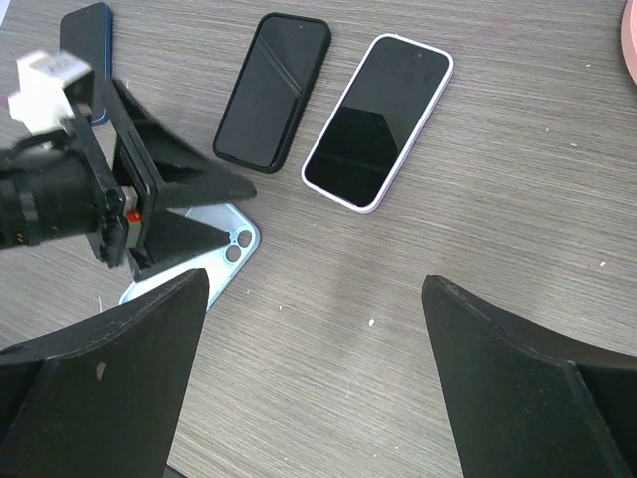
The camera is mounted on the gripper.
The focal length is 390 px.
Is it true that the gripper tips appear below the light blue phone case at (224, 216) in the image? Yes.
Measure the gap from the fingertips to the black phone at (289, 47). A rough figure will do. Looks like 29 centimeters.
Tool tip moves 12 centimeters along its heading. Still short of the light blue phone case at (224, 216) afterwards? Yes.
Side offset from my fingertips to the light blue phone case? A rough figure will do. It comes to 9 centimeters to the left.
